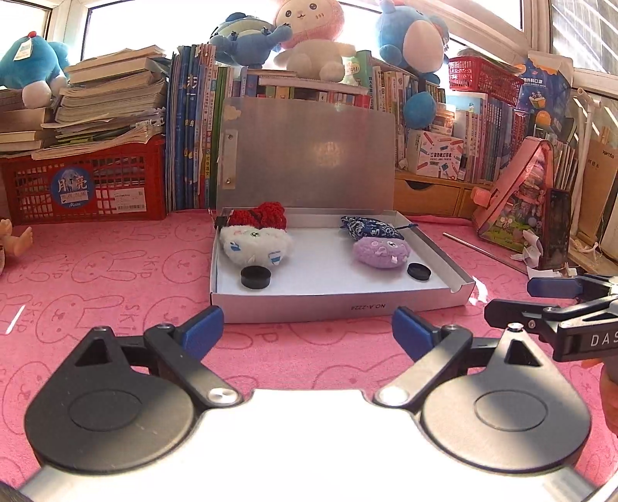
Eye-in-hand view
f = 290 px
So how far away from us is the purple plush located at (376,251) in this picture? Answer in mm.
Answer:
About 357 millimetres from the camera.
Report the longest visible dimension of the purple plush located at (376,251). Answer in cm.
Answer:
7.4 centimetres or so.
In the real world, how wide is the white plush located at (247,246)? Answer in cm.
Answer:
Probably around 4.6 centimetres.
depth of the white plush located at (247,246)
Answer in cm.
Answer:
It's about 32.6 centimetres away.
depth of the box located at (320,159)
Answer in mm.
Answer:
About 494 millimetres from the camera.
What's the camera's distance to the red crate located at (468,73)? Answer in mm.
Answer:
Approximately 549 millimetres.
